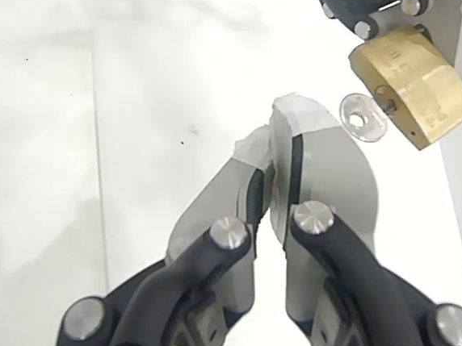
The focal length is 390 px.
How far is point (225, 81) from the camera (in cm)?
34.0
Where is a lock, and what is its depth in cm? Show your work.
Position in the image: (413, 87)
Opposite edges: (378, 36), (450, 130)
Apparent size = sqrt((450 - 378)**2 + (130 - 36)**2) = 118 px
Actual size ~ 4.7 cm
Distance = focal length * actual size / apparent size = 390 * 4.7 / 118 = 15.5 cm
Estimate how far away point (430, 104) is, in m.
0.144
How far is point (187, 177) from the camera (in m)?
0.302
